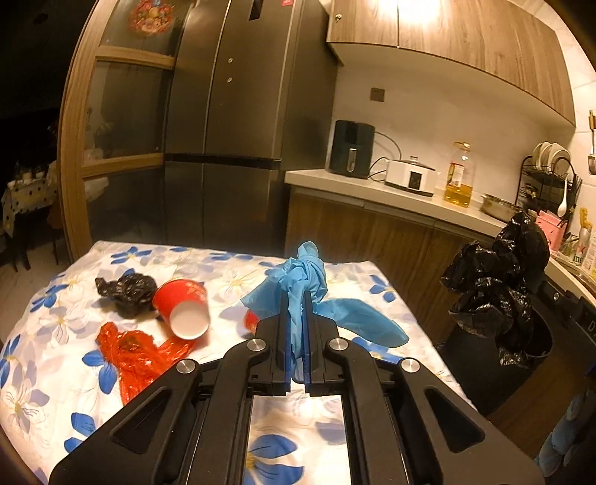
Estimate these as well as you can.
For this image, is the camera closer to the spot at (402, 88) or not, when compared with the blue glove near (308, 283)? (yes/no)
No
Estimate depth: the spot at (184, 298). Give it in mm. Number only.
241
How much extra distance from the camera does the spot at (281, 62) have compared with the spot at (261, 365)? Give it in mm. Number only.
594
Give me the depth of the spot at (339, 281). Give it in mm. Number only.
502
